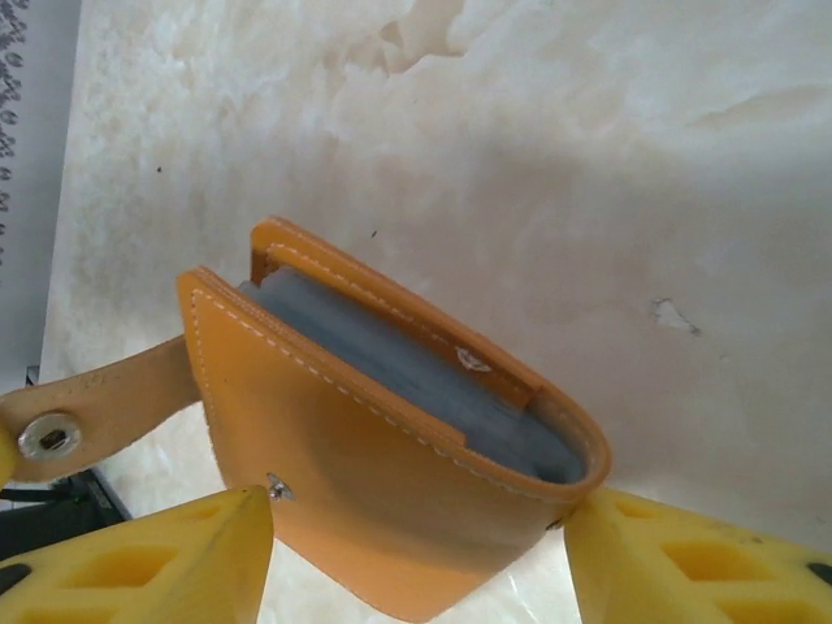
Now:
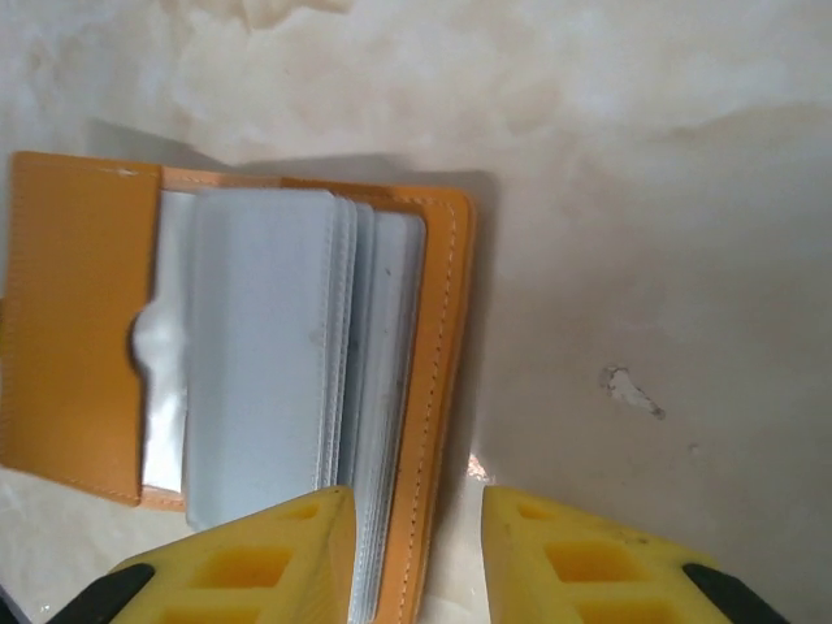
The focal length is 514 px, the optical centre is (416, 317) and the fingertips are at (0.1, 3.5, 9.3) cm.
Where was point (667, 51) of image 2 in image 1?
[700, 60]
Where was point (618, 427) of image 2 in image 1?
[663, 346]
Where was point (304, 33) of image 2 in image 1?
[429, 72]
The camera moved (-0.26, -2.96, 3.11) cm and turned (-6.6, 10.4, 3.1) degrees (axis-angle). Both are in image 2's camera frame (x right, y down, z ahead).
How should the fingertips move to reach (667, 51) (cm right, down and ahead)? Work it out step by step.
Same point in image 1: (700, 60)
Lens distortion: small
With the camera's turn undone = (700, 60) rotated by (6.6, -10.4, -3.1) degrees = (587, -7)
Shift in x = 587 − 667 = -80 px
Pixels from centre = 587 − 416 = 171 px
Depth = (focal length × move right − pixels from centre × move ahead) ÷ shift = (514 × (-0.26) − 171 × 3.11) ÷ (-80) = (-133.64 − 531.81) ÷ (-80) = -665.45 ÷ (-80) = 8.3 cm
Right of the camera = (x − centre x) × depth ÷ focal length = (667 − 416) × 8.3 ÷ 514 = 4.1 cm
Down from the camera = (y − centre y) × depth ÷ focal length = (51 − 317) × 8.3 ÷ 514 = -4.3 cm
Offset = (right, down, depth) − fingertips = (4.1, -4.3, 8.3) − (0.1, 3.5, 9.3) = (4.0, -7.8, -1.0) cm
Would the fingertips close on that exact spot? no
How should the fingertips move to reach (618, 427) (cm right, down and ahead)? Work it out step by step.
Same point in image 1: (663, 346)
Lens distortion: small
With the camera's turn undone = (663, 346) rotated by (6.6, -10.4, -3.1) degrees = (556, 277)
Shift in y = 277 − 427 = -150 px
Pixels from centre = 277 − 317 = -40 px
Depth = (focal length × move down − pixels from centre × move ahead) ÷ shift = (514 × (-2.96) − (-40) × 3.11) ÷ (-150) = (-1521.44 − (-124.4)) ÷ (-150) = -1397.04 ÷ (-150) = 9.3 cm
Right of the camera = (x − centre x) × depth ÷ focal length = (618 − 416) × 9.3 ÷ 514 = 3.7 cm
Down from the camera = (y − centre y) × depth ÷ focal length = (427 − 317) × 9.3 ÷ 514 = 2.0 cm
Offset = (right, down, depth) − fingertips = (3.7, 2.0, 9.3) − (0.1, 3.5, 9.3) = (3.6, -1.5, 0.0) cm
Would the fingertips close on that exact spot? maybe
